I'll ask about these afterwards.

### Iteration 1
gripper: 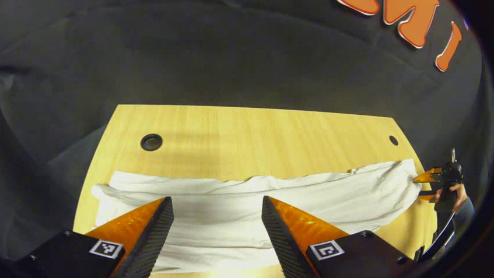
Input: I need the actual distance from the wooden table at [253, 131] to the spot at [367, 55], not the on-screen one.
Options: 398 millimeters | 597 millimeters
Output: 398 millimeters
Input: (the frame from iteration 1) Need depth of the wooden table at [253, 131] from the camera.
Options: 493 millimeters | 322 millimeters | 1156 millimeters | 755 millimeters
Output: 493 millimeters
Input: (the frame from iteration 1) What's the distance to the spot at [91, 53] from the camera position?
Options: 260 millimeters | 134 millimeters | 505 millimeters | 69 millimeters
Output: 260 millimeters

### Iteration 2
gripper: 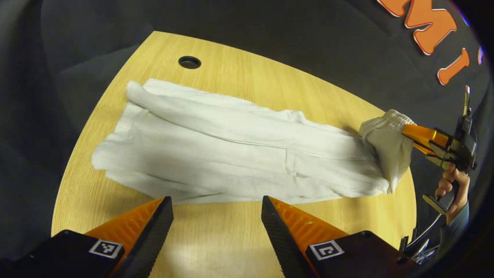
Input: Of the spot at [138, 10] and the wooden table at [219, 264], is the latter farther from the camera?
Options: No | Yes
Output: No
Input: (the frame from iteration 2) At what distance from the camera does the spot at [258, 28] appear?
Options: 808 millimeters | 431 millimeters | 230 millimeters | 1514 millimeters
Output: 431 millimeters

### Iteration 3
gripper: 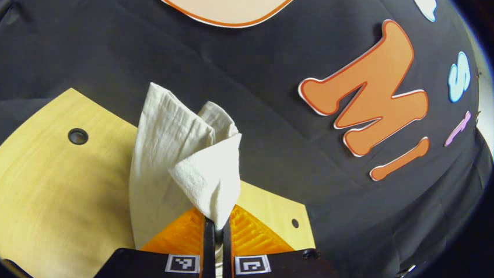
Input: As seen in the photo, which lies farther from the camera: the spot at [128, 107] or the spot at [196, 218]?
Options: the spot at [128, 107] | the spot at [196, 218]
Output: the spot at [128, 107]
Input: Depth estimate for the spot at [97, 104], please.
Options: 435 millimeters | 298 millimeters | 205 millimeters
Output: 435 millimeters

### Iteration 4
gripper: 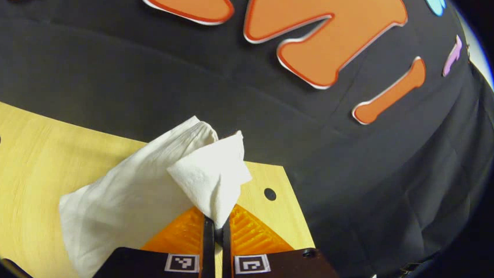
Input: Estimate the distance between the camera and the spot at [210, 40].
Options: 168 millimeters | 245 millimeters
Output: 245 millimeters
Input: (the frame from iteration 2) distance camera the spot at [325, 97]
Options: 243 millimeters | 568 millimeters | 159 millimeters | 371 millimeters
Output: 568 millimeters
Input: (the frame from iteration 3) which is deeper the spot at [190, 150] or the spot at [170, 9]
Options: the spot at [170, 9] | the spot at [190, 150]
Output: the spot at [170, 9]
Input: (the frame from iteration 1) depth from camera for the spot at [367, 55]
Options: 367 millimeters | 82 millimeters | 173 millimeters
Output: 367 millimeters
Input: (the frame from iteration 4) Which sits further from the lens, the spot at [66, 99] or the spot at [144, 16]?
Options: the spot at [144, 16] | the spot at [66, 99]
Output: the spot at [66, 99]
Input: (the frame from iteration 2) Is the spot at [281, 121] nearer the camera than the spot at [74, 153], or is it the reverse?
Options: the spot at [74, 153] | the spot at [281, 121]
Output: the spot at [74, 153]
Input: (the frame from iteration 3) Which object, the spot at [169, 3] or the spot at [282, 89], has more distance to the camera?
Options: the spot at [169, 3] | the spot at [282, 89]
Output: the spot at [282, 89]
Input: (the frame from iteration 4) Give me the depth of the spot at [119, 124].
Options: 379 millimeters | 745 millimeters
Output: 379 millimeters
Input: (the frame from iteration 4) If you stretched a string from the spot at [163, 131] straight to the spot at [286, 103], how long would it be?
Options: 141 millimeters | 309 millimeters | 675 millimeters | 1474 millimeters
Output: 309 millimeters
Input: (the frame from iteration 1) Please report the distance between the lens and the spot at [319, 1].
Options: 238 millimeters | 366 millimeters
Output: 238 millimeters
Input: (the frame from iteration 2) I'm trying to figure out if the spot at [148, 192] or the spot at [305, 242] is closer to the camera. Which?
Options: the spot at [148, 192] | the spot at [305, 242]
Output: the spot at [305, 242]
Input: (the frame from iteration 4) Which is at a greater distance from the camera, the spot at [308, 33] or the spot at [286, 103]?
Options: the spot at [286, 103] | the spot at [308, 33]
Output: the spot at [286, 103]
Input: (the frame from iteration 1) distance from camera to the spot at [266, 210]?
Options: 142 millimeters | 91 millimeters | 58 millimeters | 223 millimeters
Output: 142 millimeters
